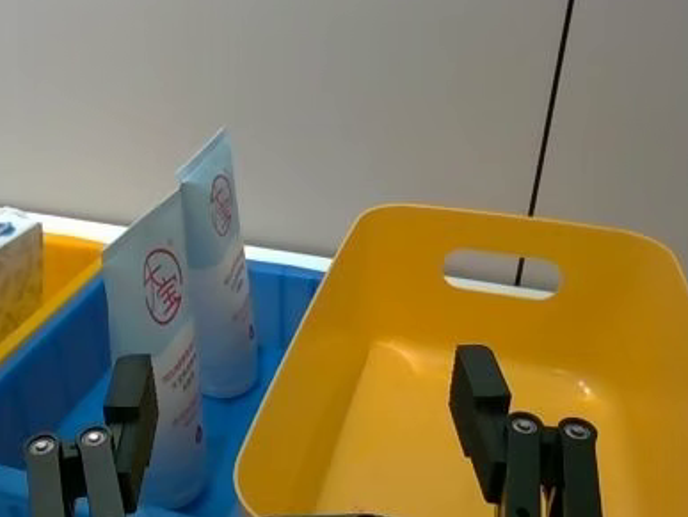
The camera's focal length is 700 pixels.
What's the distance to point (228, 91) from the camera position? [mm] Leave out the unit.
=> 592
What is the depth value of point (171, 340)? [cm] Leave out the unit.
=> 32.6
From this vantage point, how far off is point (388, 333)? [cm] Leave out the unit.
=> 50.2
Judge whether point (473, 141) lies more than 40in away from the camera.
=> No
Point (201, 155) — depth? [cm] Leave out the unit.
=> 37.9
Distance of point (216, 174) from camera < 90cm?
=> Yes
